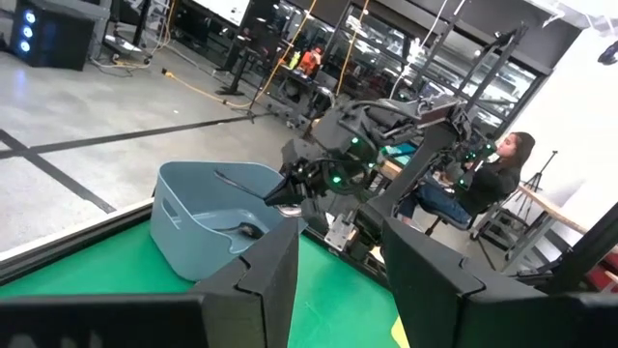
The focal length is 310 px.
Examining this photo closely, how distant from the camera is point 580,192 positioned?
11.564 feet

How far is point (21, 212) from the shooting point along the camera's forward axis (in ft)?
4.452

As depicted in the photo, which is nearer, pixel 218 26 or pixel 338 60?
pixel 338 60

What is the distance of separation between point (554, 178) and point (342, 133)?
4.534 meters

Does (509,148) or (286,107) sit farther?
(286,107)

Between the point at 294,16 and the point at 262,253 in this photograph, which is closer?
the point at 262,253

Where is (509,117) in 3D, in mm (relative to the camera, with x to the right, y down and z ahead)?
(2846, -859, 4476)

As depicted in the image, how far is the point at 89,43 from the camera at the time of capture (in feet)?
8.972

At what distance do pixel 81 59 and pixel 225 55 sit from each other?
8.651 feet

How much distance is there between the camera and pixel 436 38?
169.72 inches

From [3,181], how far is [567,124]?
206.13 inches

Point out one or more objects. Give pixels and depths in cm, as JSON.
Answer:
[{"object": "person", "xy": [492, 179], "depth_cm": 199.2}]

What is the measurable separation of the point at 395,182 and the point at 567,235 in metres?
3.730

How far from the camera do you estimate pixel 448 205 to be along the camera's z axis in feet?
7.074

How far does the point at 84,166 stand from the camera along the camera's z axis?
1.791m

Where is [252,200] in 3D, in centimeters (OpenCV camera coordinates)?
(-13.2, 5.2, 69.2)

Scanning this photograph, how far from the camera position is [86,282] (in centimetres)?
39.1

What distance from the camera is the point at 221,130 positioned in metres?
3.224
